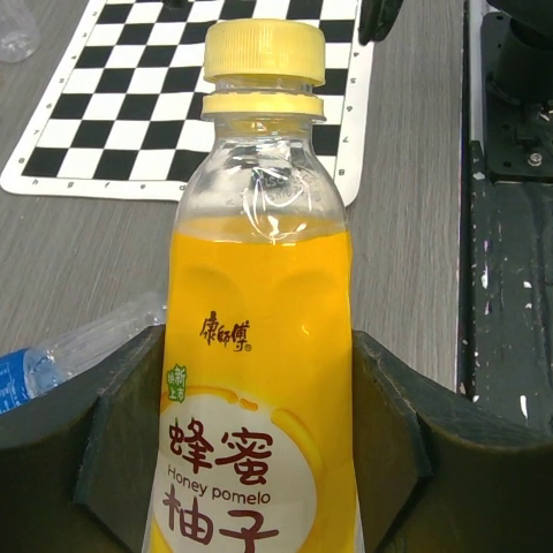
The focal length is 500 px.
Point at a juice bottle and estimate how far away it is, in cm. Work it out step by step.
Location: (252, 483)
Edges: (169, 286), (349, 286)
Span in pixels = 349 - 169 = 180 px
Physical span ≈ 4.4 cm
Distance from the camera = focal length × physical span / span in pixels = 500 × 4.4 / 180 = 12.2 cm
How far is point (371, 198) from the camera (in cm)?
41.1
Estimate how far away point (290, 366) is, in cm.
11.5
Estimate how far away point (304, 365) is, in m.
0.116
